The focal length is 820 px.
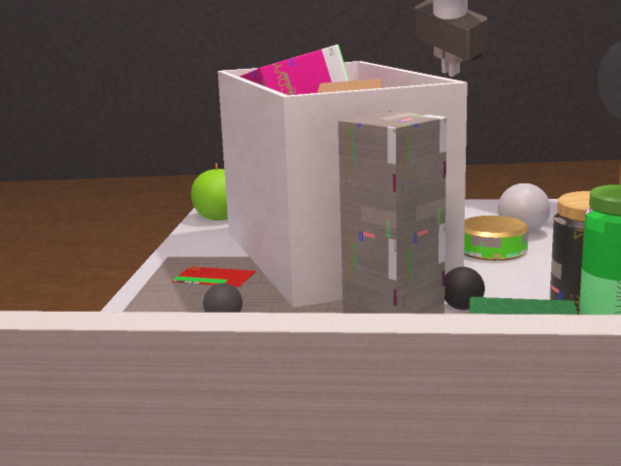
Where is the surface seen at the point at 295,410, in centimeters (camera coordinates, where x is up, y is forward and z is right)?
(-7.5, 34.7, -0.6)

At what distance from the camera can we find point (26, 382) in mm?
357

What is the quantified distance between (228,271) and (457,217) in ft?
0.910

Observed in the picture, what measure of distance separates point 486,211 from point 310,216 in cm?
43.7

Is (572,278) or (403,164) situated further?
(572,278)

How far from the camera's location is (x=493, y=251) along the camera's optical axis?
979mm

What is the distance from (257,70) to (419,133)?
306mm

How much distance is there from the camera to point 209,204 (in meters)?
1.164

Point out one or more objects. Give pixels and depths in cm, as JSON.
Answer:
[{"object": "can", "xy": [495, 238], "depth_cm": 97.4}, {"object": "card", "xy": [213, 276], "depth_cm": 96.5}, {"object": "box", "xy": [393, 213], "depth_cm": 75.2}, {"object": "ball", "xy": [525, 205], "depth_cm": 104.6}]

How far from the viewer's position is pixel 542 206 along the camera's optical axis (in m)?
1.050

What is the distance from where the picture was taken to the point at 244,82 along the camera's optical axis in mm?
947

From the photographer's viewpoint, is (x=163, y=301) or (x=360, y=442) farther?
(x=163, y=301)

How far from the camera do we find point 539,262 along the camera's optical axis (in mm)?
975

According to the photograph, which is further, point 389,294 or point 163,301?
point 163,301

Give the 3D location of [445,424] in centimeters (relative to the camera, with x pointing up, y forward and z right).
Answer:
(-7.9, 34.2, 5.6)

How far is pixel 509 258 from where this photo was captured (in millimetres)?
985

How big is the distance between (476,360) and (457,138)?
1.868ft

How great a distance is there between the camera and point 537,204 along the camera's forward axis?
1047 millimetres
